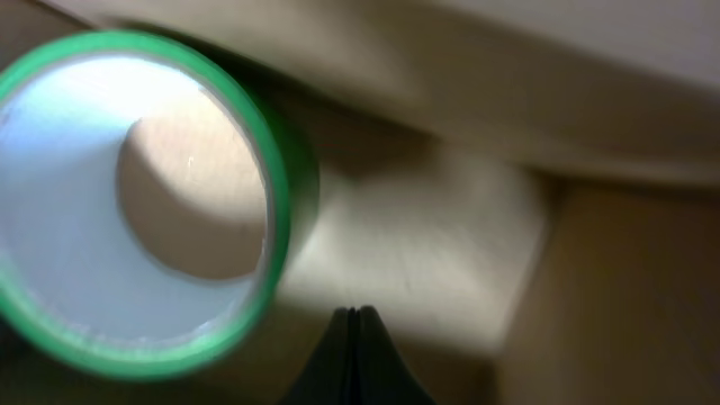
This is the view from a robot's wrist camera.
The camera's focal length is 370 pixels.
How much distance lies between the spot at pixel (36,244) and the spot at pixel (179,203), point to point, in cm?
4.5 centimetres.
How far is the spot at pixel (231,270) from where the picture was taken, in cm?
14.6 centimetres.
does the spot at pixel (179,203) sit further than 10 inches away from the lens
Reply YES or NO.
NO.
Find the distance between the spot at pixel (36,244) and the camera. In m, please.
0.111 metres.
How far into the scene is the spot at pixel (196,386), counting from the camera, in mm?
156 millimetres.
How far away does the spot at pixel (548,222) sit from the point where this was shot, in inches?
5.4 inches.
